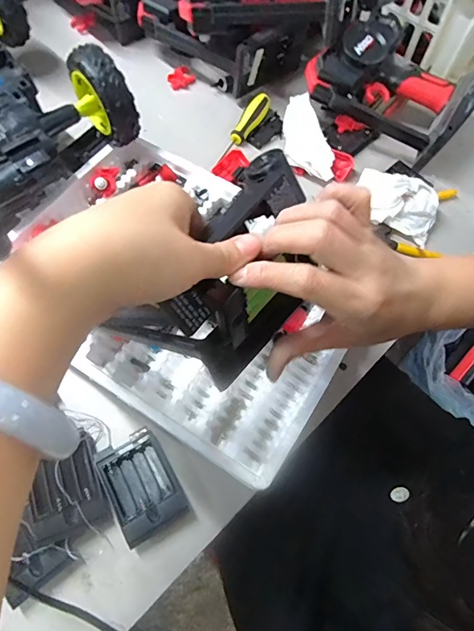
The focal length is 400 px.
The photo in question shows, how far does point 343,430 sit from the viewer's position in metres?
0.437

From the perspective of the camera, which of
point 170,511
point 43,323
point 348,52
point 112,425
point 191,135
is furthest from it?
point 191,135

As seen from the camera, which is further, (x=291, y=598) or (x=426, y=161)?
(x=426, y=161)

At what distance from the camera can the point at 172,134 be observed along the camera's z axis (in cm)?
58.5

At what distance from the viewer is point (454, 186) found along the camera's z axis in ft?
1.661

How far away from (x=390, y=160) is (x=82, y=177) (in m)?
0.384

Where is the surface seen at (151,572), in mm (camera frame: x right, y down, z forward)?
(-70, 210, 330)

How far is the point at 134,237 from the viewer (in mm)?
174

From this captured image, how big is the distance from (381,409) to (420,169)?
30.7 centimetres

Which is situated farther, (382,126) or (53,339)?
(382,126)

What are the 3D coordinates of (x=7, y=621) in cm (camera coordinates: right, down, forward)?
(-17.3, 23.1, 30.6)

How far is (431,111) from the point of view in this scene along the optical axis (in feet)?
1.710

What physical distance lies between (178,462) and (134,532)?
0.063 meters

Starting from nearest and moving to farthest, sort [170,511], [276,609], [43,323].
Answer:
[43,323] < [170,511] < [276,609]

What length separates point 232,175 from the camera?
503 millimetres

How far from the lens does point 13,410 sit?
13.0 centimetres

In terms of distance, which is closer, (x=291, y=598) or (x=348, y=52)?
(x=291, y=598)

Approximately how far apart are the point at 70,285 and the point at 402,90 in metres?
0.526

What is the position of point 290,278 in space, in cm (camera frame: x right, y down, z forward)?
(2.9, -2.0, 22.2)

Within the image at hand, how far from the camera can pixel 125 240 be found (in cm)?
17.1

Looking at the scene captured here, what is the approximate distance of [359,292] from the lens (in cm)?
23.0

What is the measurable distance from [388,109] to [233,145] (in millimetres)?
216

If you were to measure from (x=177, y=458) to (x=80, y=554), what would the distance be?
0.105 m
